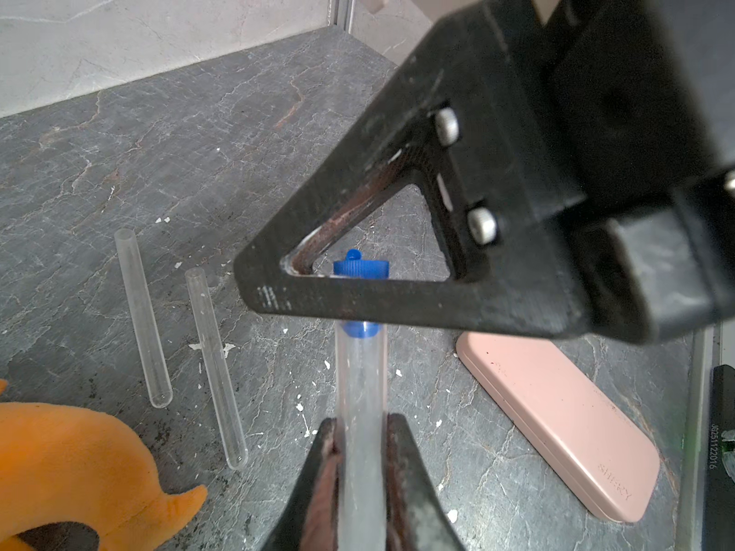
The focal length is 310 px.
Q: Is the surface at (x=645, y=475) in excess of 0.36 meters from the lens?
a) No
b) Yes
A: a) No
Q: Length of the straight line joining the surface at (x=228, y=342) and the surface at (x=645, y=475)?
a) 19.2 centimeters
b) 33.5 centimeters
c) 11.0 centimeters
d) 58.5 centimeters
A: b) 33.5 centimeters
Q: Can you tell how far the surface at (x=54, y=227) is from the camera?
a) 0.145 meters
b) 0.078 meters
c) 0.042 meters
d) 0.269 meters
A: d) 0.269 meters
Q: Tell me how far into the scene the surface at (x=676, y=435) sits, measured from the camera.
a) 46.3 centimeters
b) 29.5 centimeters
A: b) 29.5 centimeters
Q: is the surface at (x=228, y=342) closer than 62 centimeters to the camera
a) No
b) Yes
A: b) Yes
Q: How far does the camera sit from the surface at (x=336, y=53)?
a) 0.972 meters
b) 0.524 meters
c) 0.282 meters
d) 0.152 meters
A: b) 0.524 meters
